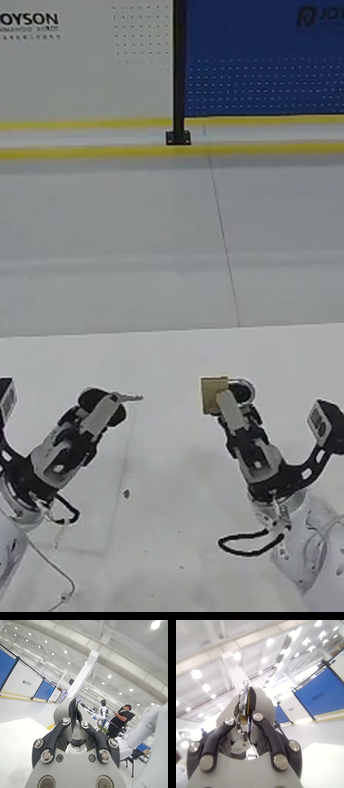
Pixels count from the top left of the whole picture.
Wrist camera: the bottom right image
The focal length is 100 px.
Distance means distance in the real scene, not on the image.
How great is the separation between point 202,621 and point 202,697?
11.563 ft

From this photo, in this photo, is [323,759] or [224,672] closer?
[323,759]

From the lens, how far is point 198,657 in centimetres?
274.0

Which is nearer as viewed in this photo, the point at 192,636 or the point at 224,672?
the point at 192,636

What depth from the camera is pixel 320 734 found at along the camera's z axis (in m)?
2.28

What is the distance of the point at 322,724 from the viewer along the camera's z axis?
8.688 ft

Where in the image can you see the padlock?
(243, 702)

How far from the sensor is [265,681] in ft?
22.52

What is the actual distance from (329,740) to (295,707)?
1.78 m

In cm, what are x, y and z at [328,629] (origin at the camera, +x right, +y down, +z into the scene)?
(366.4, -392.4, 503.3)

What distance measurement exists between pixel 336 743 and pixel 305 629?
464.3cm

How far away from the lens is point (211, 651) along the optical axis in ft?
9.33

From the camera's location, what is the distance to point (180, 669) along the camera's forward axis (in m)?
2.57

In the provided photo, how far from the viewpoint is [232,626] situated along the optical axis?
2.89m

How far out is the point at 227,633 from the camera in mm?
3005

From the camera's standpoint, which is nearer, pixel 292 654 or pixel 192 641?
pixel 192 641

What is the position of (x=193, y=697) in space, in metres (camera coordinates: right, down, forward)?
(-3.320, -0.318, 4.443)

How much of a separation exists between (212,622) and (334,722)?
13.427 ft
